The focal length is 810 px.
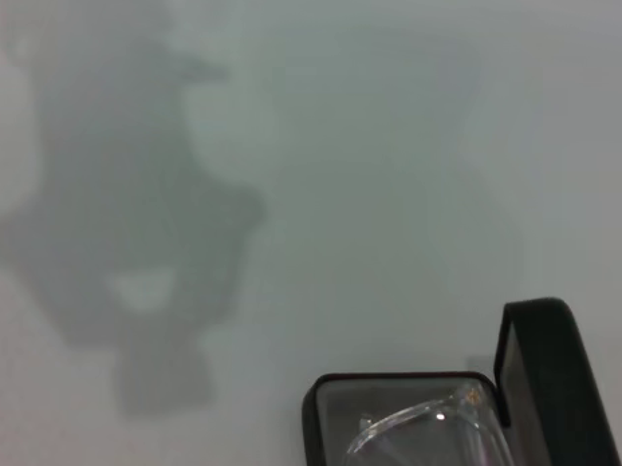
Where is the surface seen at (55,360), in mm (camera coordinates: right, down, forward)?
(-79, 40, 252)

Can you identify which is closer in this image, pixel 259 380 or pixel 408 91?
pixel 259 380

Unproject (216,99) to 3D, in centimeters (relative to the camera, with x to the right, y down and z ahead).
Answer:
(-3.7, -5.2, 31.5)

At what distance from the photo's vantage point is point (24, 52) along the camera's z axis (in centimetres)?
29.9

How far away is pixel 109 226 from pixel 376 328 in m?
0.100

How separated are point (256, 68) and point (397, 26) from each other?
0.073m

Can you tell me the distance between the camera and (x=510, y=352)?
0.234 metres

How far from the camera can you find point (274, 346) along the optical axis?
27.5 cm

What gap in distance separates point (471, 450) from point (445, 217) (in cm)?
9.5

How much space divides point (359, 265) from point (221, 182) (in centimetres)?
5.9

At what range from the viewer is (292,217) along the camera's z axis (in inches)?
11.82

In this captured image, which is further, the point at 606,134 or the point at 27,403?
the point at 606,134

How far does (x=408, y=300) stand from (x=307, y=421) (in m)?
0.063

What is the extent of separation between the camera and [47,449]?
9.42 inches

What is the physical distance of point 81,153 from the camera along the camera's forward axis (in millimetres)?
288

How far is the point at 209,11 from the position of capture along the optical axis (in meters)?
0.333

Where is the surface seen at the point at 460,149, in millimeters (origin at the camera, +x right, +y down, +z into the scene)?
(62, -35, 339)

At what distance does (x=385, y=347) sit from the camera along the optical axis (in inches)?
11.23

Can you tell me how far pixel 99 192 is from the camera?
0.928 ft

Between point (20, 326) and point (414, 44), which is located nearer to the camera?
point (20, 326)

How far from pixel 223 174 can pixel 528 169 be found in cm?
13.2
